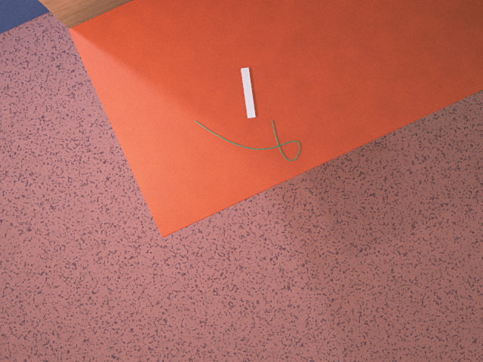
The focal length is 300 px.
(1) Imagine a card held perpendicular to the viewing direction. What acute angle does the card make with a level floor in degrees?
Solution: 2°.
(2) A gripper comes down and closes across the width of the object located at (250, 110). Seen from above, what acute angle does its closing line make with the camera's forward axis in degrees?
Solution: 82°.
